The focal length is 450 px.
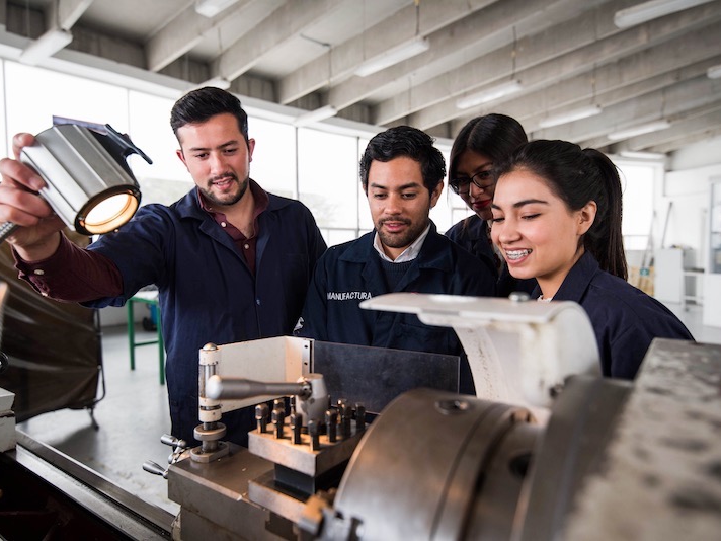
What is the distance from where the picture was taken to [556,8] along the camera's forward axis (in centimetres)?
509

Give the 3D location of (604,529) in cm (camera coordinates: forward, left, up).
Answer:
(24, -13, -14)

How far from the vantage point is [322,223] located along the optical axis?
7.93 metres

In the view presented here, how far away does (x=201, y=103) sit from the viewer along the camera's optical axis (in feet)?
4.70

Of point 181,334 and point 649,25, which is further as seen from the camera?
point 649,25

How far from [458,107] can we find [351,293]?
647 centimetres

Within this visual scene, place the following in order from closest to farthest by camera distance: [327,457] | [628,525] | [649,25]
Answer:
[628,525]
[327,457]
[649,25]

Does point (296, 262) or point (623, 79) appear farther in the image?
point (623, 79)

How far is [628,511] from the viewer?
24cm

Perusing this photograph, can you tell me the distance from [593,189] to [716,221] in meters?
6.63

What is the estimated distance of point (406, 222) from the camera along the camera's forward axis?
1.47 meters

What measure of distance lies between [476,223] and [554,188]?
0.92m

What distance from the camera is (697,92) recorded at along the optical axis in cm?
760

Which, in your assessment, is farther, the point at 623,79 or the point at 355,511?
the point at 623,79

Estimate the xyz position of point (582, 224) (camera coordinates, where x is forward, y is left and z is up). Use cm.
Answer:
(117, -57, 12)

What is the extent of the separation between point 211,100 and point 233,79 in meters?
5.19

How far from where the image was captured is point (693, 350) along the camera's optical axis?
49 centimetres

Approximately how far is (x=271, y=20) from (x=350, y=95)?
201 centimetres

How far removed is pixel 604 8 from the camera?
508 centimetres

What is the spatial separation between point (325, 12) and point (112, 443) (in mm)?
4213

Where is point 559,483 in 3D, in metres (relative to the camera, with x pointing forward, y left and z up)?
(0.32, -0.14, -0.15)

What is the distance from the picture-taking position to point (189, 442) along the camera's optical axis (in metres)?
1.43

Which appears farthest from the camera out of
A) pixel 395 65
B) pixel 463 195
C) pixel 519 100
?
pixel 519 100
